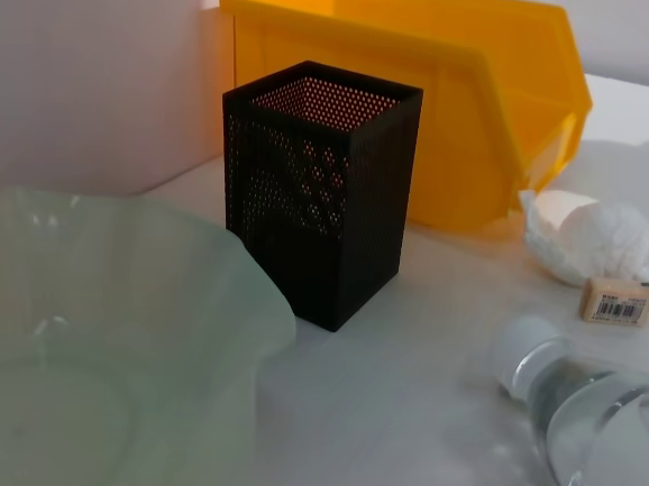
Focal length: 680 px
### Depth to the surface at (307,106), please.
15.0 inches

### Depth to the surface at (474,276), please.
15.9 inches

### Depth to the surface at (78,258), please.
13.1 inches

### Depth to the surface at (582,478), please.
9.1 inches

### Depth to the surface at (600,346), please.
13.9 inches

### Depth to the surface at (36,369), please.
12.2 inches

